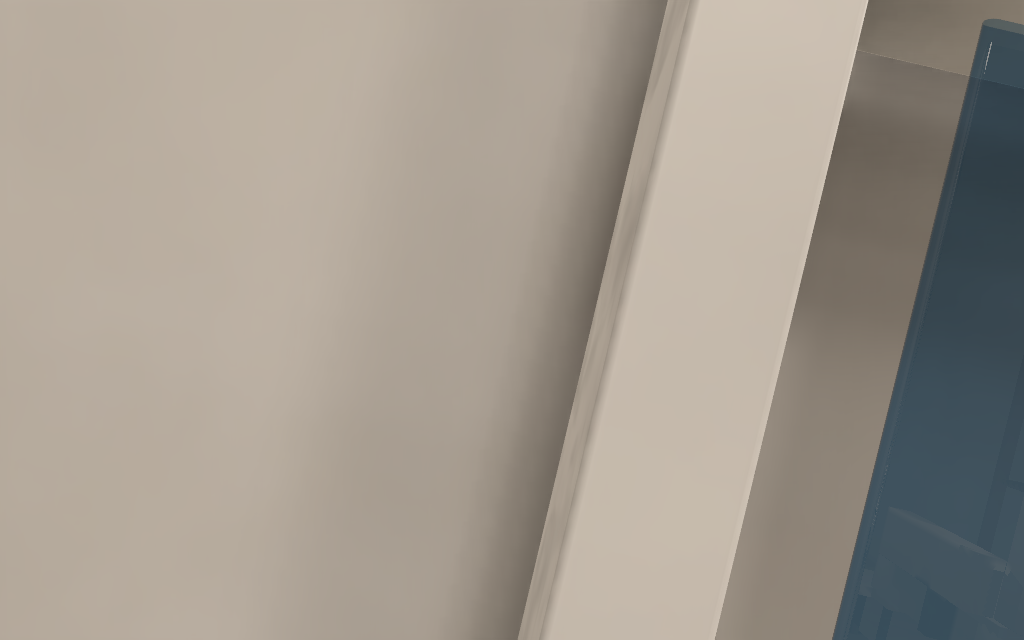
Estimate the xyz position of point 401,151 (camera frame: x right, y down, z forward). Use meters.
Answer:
(-0.035, -0.053, 0.233)

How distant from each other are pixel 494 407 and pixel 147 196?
0.13 metres

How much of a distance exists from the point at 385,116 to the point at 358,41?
2.5cm

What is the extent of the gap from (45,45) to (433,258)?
0.14 meters

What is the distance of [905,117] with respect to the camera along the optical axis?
0.23 m

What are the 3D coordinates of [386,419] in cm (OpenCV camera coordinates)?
(-4.0, 3.2, 23.4)

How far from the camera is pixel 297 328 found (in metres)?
0.23

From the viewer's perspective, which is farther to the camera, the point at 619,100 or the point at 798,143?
the point at 619,100

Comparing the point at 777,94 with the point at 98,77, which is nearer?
the point at 777,94

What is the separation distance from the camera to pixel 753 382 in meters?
0.15

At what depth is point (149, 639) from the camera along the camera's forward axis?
23.6 cm

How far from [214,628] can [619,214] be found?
182 millimetres

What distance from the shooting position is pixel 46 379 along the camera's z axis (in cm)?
23.5

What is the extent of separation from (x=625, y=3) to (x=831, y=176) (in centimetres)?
8.5

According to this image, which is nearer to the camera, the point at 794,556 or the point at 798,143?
the point at 798,143

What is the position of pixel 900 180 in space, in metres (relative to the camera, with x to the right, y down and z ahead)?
(0.122, -0.044, 0.231)

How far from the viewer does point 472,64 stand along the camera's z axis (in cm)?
23.2

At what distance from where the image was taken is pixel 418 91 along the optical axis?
0.23 meters

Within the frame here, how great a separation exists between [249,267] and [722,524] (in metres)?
0.16

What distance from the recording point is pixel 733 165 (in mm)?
147

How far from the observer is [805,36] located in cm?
14.7
